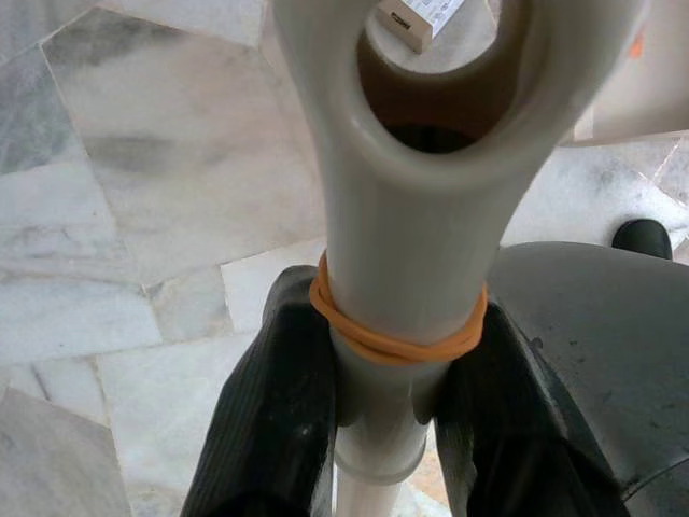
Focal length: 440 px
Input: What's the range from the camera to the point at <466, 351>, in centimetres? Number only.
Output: 6.4
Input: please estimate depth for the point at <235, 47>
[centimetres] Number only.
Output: 64.5
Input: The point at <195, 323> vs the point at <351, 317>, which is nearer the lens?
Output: point at <351, 317>
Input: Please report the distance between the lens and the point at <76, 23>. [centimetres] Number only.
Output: 68.7
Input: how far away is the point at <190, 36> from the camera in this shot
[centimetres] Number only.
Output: 65.5
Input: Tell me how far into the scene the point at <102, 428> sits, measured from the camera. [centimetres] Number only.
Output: 75.6
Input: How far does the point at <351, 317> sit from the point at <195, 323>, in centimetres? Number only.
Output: 69.6
